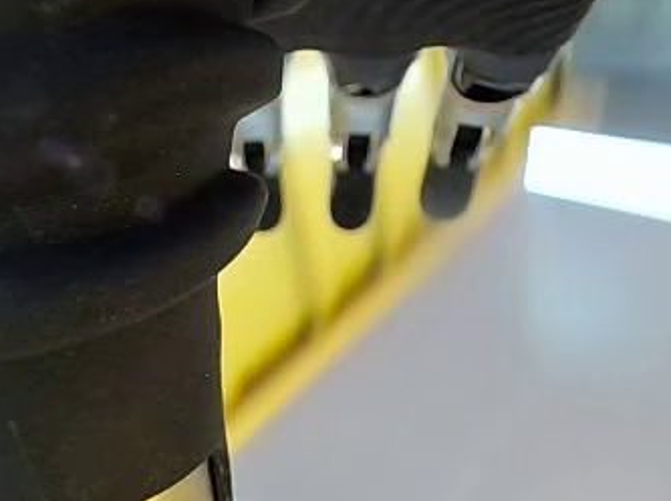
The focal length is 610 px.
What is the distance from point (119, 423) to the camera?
69 millimetres

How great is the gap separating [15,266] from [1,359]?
0.033 ft

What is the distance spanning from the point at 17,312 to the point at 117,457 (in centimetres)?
2.6

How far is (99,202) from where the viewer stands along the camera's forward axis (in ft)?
0.183

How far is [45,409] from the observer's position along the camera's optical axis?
63 millimetres

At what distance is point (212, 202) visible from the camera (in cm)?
6.8

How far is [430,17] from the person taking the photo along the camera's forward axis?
0.087 metres

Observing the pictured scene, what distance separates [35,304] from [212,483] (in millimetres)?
45

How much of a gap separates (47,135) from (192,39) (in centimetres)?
1.6

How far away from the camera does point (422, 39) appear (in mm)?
91

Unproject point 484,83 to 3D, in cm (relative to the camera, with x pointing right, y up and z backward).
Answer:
(3.1, 3.5, -13.4)

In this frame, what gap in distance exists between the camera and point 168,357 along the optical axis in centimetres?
7.1

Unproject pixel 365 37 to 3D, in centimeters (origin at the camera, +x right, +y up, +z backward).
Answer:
(0.4, 3.0, -9.1)

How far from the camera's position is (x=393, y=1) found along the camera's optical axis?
3.28 inches

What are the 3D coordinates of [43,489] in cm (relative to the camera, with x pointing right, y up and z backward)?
(-3.5, -2.9, -6.8)

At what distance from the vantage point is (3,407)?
6.2 cm

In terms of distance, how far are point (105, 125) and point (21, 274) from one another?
16 mm
